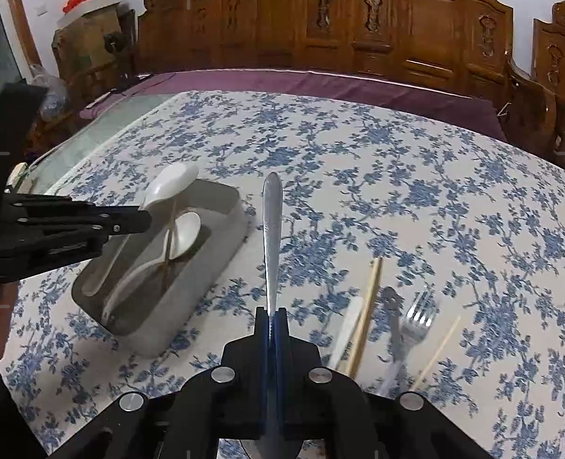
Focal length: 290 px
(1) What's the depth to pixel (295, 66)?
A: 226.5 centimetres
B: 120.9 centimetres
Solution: B
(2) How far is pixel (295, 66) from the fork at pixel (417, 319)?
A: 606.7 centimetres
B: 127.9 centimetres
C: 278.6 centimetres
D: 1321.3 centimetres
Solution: B
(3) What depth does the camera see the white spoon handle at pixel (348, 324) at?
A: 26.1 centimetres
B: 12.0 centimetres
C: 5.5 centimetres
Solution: A
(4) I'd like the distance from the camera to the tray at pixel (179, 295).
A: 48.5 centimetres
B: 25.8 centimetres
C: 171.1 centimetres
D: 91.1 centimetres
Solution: B
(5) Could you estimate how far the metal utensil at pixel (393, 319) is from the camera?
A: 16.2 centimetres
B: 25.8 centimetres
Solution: B
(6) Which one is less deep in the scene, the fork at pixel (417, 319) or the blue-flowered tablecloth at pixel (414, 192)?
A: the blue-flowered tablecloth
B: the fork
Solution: B
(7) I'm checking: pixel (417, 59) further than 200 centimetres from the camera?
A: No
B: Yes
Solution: A
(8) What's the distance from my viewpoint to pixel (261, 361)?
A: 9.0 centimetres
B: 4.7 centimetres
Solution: A
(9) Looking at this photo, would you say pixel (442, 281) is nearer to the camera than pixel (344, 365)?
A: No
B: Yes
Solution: A
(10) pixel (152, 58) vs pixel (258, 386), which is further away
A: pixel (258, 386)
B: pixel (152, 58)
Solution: B
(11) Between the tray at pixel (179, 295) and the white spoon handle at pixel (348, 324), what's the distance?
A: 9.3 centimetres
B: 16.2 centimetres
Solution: B
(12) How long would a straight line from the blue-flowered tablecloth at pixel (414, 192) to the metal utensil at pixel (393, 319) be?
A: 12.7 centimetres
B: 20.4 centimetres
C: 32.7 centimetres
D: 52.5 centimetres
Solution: B
